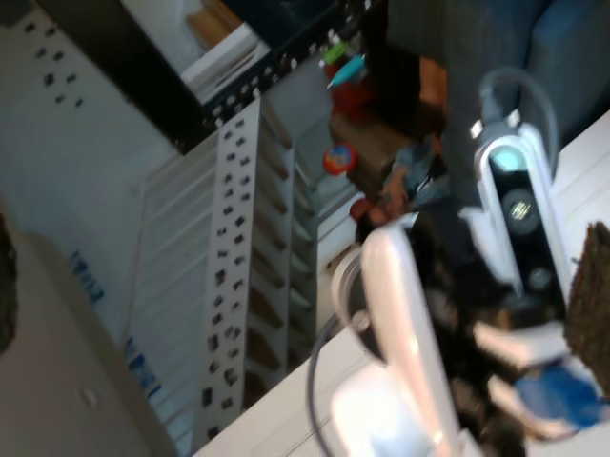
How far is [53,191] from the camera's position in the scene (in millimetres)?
4238

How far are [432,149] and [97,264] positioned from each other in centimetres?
242.3

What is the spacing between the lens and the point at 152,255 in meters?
3.733

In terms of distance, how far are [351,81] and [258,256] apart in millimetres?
1460

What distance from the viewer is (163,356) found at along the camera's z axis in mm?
3402

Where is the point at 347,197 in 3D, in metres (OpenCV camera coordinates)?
(0.297, -0.242, 4.860)

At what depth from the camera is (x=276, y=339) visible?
3700 millimetres

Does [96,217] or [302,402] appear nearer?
[302,402]

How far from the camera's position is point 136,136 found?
421.4cm

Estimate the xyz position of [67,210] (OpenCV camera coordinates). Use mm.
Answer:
(-1734, -109, 4142)

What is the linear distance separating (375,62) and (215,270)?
1.684 metres

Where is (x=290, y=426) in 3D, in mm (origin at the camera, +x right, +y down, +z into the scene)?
(-56, 520, 1517)

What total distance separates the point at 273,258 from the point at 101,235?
1190 millimetres

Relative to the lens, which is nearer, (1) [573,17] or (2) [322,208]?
(1) [573,17]

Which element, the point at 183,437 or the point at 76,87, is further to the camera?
the point at 76,87

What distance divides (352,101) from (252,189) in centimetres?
124.1

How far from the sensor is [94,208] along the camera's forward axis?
160.31 inches

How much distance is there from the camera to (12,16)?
15.650ft

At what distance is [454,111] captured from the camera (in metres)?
1.151

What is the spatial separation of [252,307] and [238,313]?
0.125 m

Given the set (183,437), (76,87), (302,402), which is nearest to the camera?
(302,402)

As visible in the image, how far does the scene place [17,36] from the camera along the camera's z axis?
470.3 centimetres

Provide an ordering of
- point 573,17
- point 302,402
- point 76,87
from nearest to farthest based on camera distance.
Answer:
1. point 573,17
2. point 302,402
3. point 76,87
